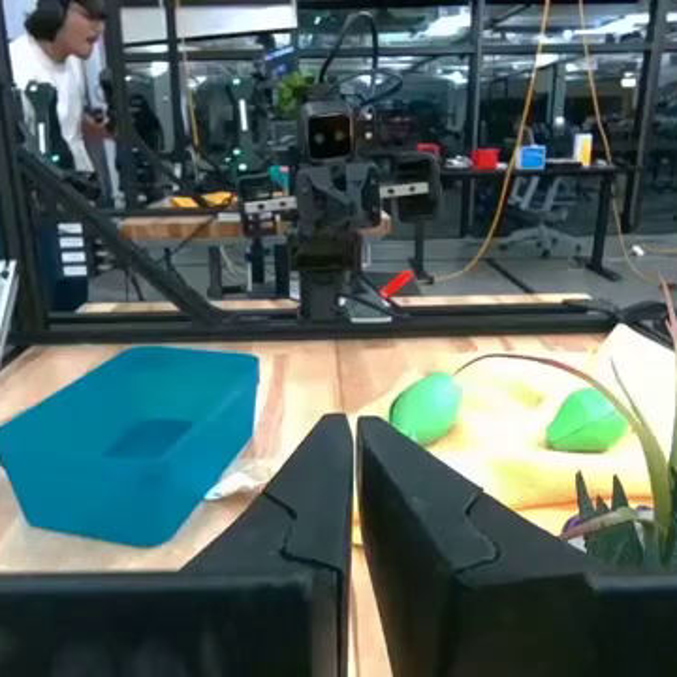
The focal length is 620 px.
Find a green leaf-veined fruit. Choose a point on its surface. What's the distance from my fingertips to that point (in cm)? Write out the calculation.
Where the fingertips would meet: at (369, 440), depth ~ 10.9 cm
Green leaf-veined fruit: at (422, 414), depth ~ 47.8 cm
Forward = object depth - fingertip depth = 47.8 - 10.9 = 36.9 cm
Right of the fingertips ~ 7.7 cm
Down from the fingertips ~ 4.2 cm
Total distance = sqrt(forward**2 + right**2 + down**2) = sqrt(36.9**2 + 7.7**2 + 4.2**2) = 37.9 cm
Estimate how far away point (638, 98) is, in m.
4.588
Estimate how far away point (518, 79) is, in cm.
455.5
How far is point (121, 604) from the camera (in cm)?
3.5
